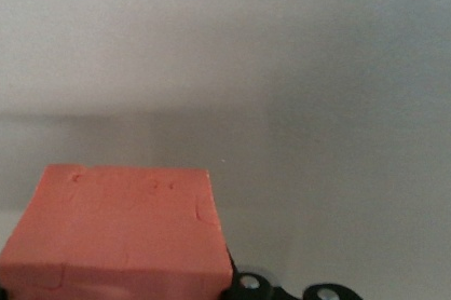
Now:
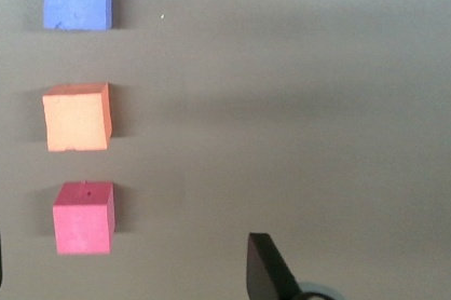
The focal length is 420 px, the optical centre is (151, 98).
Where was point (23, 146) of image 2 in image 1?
out of view
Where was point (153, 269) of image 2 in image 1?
out of view
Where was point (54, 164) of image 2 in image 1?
hidden
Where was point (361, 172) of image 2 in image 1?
out of view
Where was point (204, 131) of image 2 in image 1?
[351, 162]
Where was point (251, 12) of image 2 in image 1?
out of view
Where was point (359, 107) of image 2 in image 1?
out of view
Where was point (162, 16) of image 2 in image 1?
out of view
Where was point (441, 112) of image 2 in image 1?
out of view
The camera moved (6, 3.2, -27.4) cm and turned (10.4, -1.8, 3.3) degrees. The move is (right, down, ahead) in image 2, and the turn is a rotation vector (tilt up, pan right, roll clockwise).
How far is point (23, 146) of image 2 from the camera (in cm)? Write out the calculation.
Same point in image 1: out of view, so can't triangulate
Estimated depth ≈ 50.0 cm
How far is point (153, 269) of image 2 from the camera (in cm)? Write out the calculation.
Same point in image 1: out of view, so can't triangulate
Estimated depth ≈ 53.7 cm
